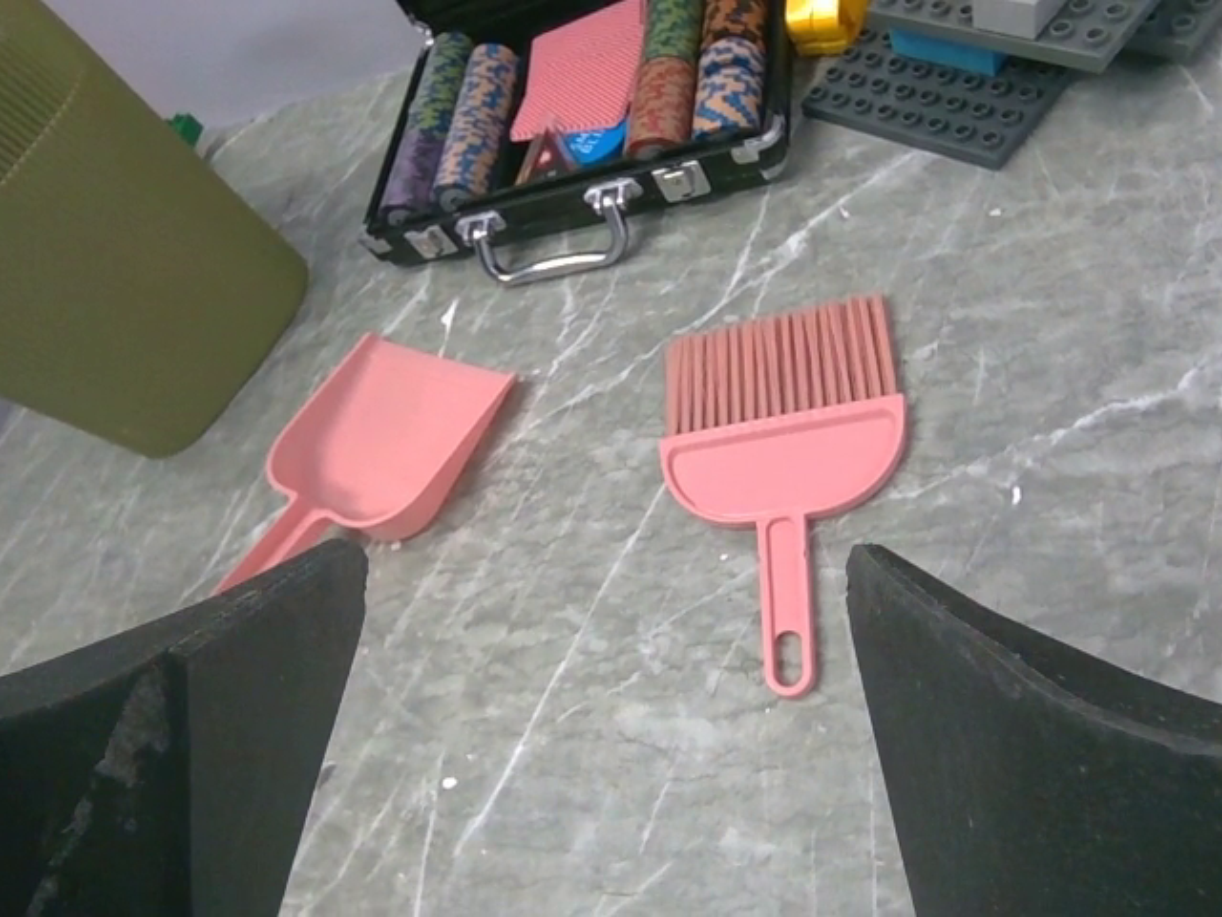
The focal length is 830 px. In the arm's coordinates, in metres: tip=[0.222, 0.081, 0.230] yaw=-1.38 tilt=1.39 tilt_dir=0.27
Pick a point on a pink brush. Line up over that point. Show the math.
Pink brush: at (783, 444)
Spot straight below the gripper: (863, 752)
Offset right in the image ≈ -0.018 m
Offset up in the image ≈ 0.142 m
Image right, in the arm's axes = (cos(yaw), sin(yaw)) = (cos(-1.38), sin(-1.38)) = (0.190, -0.982)
Image up, in the arm's axes = (-sin(yaw), cos(yaw)) = (0.982, 0.190)
Move = offset right * image right + offset up * image up = -0.018 * (0.190, -0.982) + 0.142 * (0.982, 0.190) = (0.136, 0.045) m
New position = tip + move = (0.222, 0.081) + (0.136, 0.045) = (0.358, 0.126) m
Distance to move = sqrt(0.136^2 + 0.045^2) = 0.143 m
Lined up to begin with (within 0.02 m)? 0.143 >= 0.02, so no
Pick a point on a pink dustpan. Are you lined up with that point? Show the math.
Pink dustpan: at (373, 447)
Spot straight below the gripper: (863, 752)
Offset right in the image ≈ -0.281 m
Offset up in the image ≈ 0.202 m
Image right, in the arm's axes = (cos(yaw), sin(yaw)) = (cos(-1.38), sin(-1.38)) = (0.190, -0.982)
Image up, in the arm's axes = (-sin(yaw), cos(yaw)) = (0.982, 0.190)
Move = offset right * image right + offset up * image up = -0.281 * (0.190, -0.982) + 0.202 * (0.982, 0.190) = (0.145, 0.314) m
New position = tip + move = (0.222, 0.081) + (0.145, 0.314) = (0.367, 0.395) m
Distance to move = sqrt(0.145^2 + 0.314^2) = 0.346 m
Lined up (within 0.02 m)? 0.346 >= 0.02, so no
